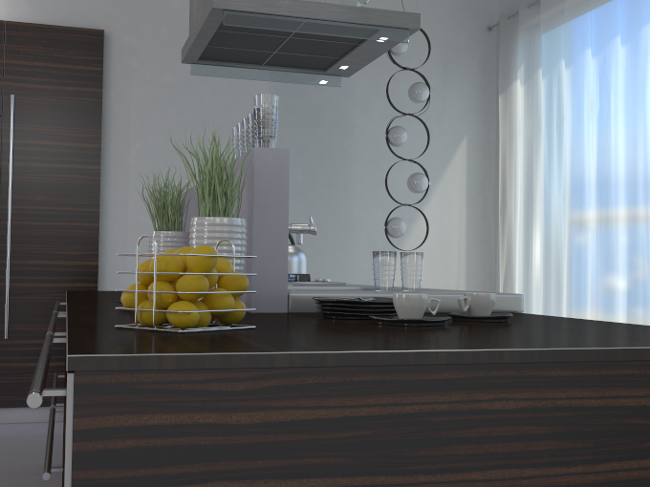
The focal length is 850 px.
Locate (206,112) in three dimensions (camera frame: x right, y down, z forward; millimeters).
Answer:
(-790, -880, 5675)

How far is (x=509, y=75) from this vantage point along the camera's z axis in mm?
6930

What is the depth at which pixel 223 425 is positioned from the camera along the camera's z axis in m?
1.15

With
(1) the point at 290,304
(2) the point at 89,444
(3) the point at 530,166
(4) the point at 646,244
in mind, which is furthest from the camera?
(3) the point at 530,166

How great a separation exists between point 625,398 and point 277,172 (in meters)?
1.22

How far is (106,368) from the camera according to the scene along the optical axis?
110 centimetres

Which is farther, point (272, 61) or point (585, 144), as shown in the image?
point (585, 144)

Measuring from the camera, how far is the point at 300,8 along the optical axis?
11.6 ft

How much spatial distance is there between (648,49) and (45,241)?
396 centimetres

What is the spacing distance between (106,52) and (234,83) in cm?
86

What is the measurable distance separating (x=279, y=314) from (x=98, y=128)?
142 inches

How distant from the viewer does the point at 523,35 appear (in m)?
6.66

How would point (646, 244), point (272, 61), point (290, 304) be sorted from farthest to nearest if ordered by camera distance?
point (646, 244)
point (272, 61)
point (290, 304)

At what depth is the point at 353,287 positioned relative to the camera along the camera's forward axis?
134 inches

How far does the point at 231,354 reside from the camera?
3.77 ft

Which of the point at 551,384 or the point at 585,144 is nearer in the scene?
the point at 551,384

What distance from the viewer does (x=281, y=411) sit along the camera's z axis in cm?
117

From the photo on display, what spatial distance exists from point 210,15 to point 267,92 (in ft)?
7.42

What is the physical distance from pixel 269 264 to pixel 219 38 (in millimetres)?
1953

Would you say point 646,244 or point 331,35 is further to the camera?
point 646,244

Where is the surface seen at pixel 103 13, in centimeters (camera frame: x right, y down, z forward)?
(-143, -149, 549)

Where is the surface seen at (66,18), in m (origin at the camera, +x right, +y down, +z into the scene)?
(-1.66, -1.44, 5.43)

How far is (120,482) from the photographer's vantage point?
1.11 metres
